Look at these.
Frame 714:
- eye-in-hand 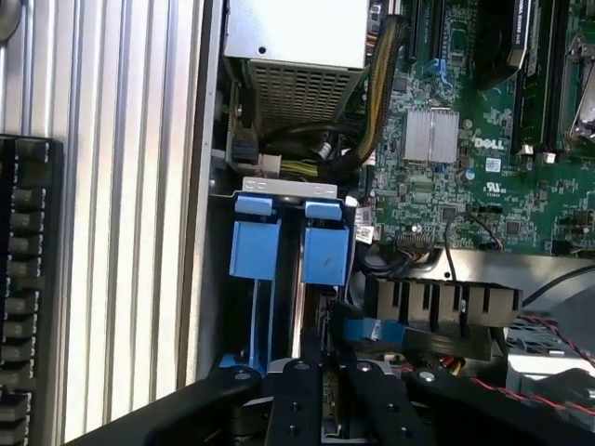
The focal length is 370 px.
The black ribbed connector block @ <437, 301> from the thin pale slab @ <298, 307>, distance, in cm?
Looks like 11 centimetres.
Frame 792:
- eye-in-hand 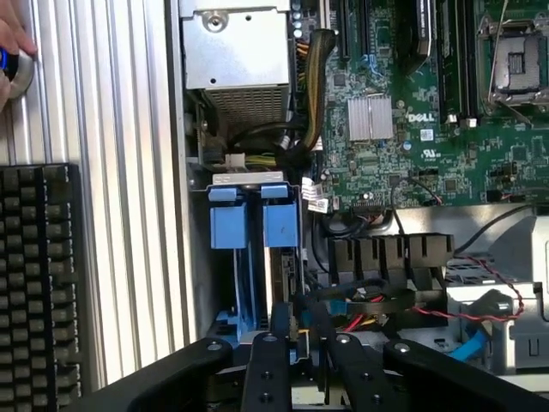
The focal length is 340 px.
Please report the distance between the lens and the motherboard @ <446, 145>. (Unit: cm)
Maybe 35 centimetres.
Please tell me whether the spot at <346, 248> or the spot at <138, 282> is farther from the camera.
The spot at <138, 282>, it's more distant.
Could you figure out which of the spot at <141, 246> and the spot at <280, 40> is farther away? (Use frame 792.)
The spot at <141, 246> is further.
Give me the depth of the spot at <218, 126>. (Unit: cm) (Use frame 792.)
Looks like 25 centimetres.
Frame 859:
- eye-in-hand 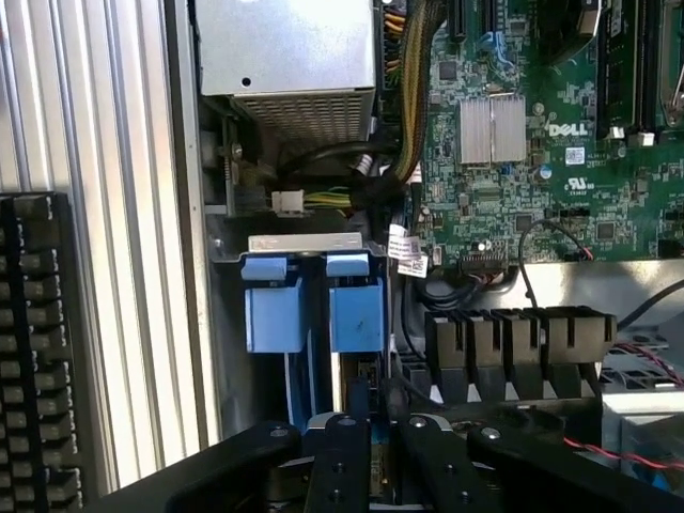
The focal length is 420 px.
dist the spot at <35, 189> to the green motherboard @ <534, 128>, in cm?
It's about 38 centimetres.
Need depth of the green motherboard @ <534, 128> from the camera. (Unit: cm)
That's 29 centimetres.
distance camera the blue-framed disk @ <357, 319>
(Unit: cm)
17 centimetres, roughly.
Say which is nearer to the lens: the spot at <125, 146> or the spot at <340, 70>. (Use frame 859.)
Going with the spot at <340, 70>.
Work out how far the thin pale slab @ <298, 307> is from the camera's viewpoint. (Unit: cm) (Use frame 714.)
Somewhere near 18 centimetres.
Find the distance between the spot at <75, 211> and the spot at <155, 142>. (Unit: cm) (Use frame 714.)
Estimated: 9 centimetres.
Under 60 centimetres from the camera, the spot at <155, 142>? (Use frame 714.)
yes
